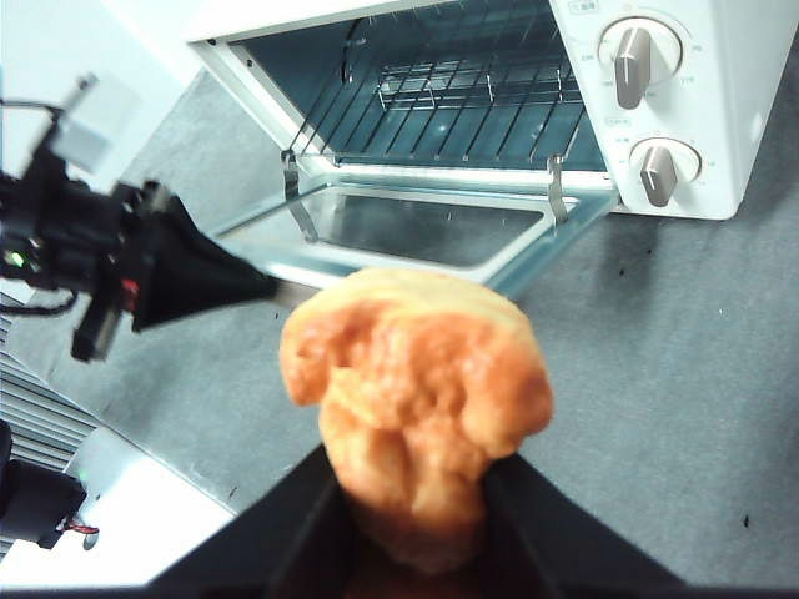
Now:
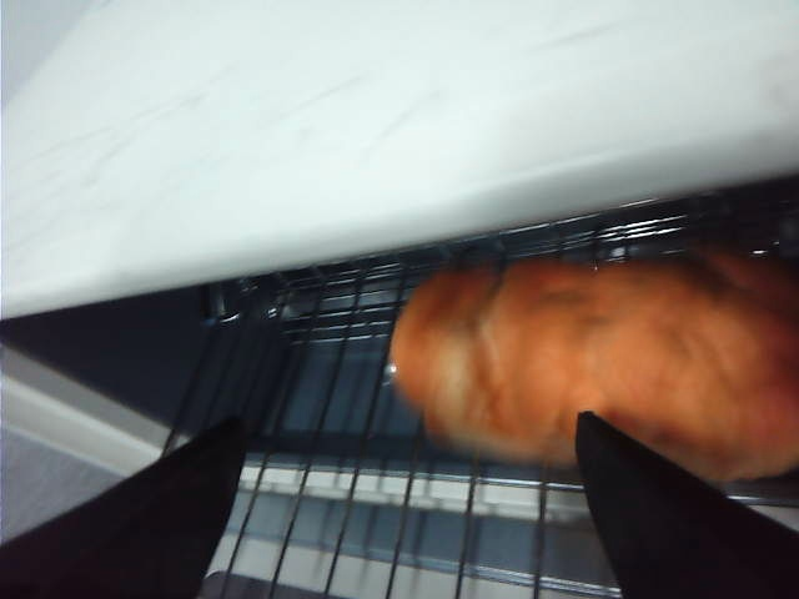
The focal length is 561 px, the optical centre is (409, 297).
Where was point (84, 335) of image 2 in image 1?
[286, 65]
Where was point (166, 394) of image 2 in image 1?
[318, 113]
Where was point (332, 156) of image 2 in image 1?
out of view
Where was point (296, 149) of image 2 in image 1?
out of view
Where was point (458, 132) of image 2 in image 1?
out of view
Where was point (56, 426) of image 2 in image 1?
[266, 112]
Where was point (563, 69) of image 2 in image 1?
out of view
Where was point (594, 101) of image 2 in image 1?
out of view
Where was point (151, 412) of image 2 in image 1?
[310, 120]
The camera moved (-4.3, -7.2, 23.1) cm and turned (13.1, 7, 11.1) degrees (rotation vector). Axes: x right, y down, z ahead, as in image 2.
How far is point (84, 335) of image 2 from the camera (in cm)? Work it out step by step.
In image 1: (286, 65)
Lens distortion: small
With the camera's turn undone = (286, 65) rotated by (-13.1, -7, -11.1) degrees = (192, 231)
Shift in x = 192 - 84 = 108 px
Pixels from centre = 192 - 409 = -217 px
Depth = (focal length * move right - pixels from centre * move ahead) / shift = (561 * (-4.3) - (-217) * 23.1) / 108 = (-2412.3 - (-5012.7)) / 108 = 2600.4 / 108 = 24.1 cm
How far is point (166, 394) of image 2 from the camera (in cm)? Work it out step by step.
In image 1: (318, 113)
Lens distortion: small
With the camera's turn undone = (318, 113) rotated by (-13.1, -7, -11.1) degrees = (230, 270)
Shift in y = 270 - 394 = -124 px
Pixels from centre = 270 - 297 = -27 px
Depth = (focal length * move down - pixels from centre * move ahead) / shift = (561 * (-7.2) - (-27) * 23.1) / (-124) = (-4039.2 - (-623.7)) / (-124) = -3415.5 / (-124) = 27.5 cm
